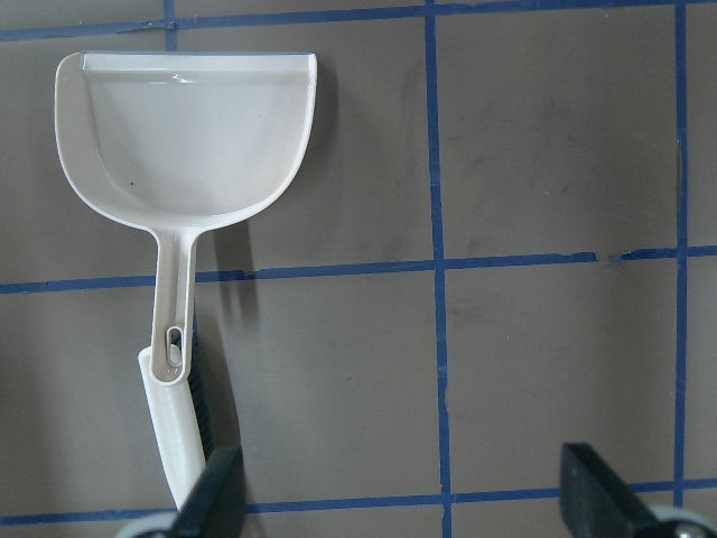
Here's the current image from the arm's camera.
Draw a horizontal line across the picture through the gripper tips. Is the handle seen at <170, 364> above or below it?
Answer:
The handle seen at <170, 364> appears above the gripper tips in the picture.
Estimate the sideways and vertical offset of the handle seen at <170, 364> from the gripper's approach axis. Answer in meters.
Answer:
It's 0.170 meters left and 0.046 meters down.
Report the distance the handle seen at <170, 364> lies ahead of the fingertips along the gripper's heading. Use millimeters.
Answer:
Roughly 266 millimeters.
